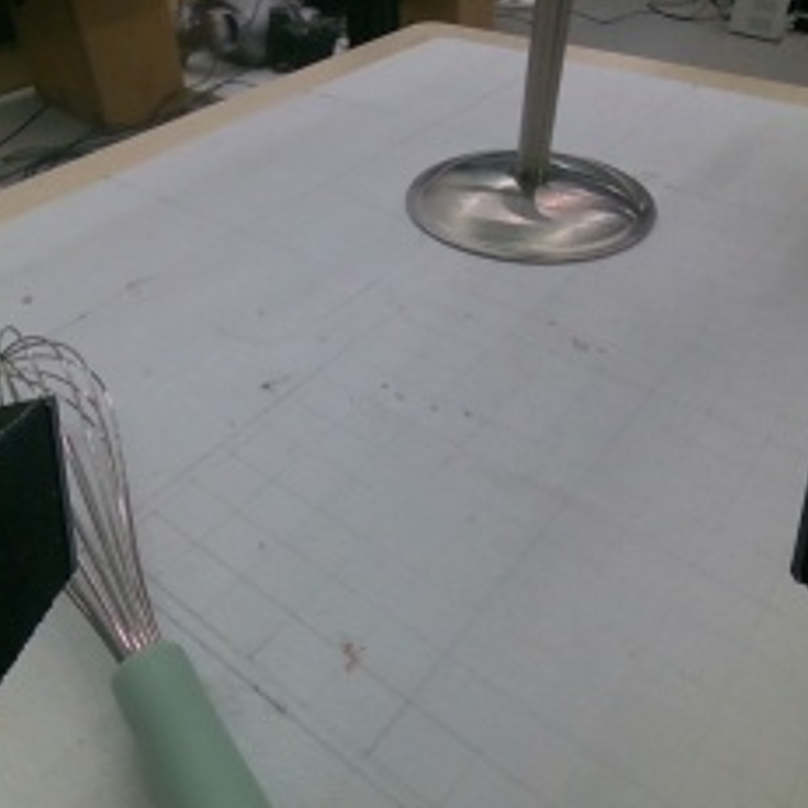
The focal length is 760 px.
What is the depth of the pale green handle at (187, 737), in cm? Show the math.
True size ≈ 2.1 cm
Opposite edges: (144, 761), (217, 721)
Apparent size = √((217 - 144)² + (761 - 721)²) = 83 px
Distance = focal length · true size / apparent size = 760 · 2.1 / 83 = 19.2 cm
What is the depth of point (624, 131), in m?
0.559
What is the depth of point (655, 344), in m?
0.357
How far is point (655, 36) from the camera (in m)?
2.901
